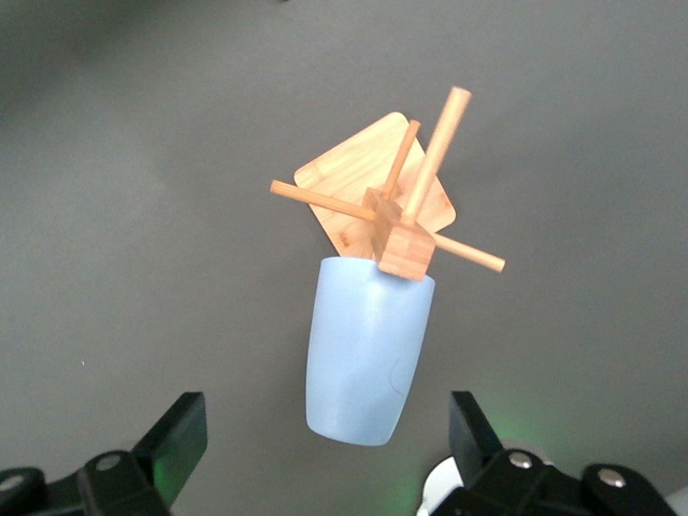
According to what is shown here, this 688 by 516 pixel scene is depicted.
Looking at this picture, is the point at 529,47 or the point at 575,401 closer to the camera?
the point at 529,47

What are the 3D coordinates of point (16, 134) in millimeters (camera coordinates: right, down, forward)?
(-423, -160, 528)

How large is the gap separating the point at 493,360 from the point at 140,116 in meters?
0.58

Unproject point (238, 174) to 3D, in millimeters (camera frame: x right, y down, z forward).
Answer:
(-142, -111, 541)

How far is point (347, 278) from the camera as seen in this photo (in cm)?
24.2

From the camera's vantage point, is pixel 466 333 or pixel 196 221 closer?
pixel 196 221

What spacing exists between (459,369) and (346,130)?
373 mm

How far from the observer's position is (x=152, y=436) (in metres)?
0.12

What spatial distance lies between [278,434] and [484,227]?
430 mm

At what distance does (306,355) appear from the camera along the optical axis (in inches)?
23.66

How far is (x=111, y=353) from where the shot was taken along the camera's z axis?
0.60m

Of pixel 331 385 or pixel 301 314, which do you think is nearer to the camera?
pixel 331 385

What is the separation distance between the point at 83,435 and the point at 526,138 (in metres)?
0.77

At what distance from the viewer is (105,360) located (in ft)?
1.97

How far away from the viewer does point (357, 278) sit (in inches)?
9.36

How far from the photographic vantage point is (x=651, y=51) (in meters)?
0.51

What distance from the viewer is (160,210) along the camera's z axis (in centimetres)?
55.1

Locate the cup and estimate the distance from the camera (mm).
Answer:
(368,348), 237 mm
